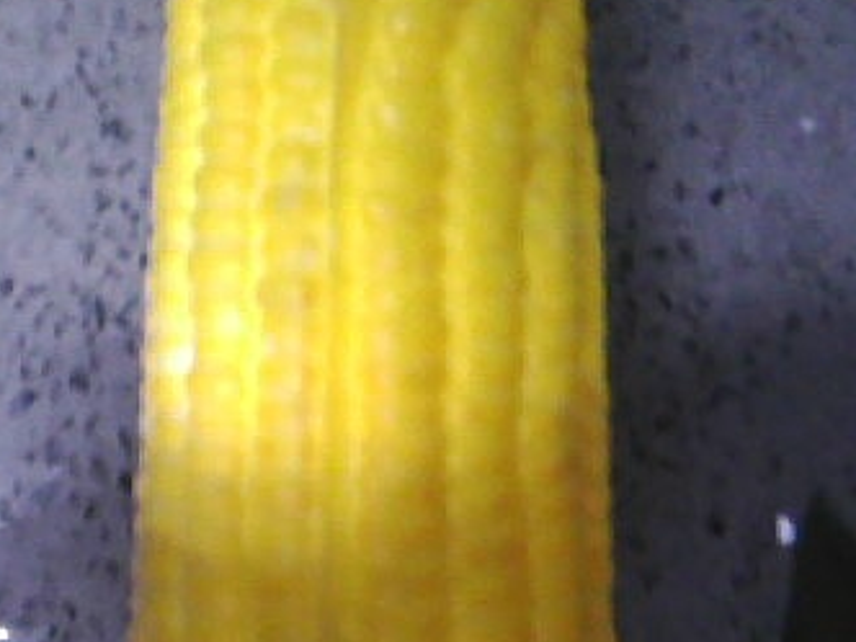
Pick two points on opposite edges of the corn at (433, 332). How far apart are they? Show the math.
Actual size ~ 4.6 cm
Edge pixels: (148, 332), (602, 332)
Size in the image = 602 - 148 = 454 px
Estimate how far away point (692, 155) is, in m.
0.169
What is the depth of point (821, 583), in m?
0.105
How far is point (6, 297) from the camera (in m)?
0.164
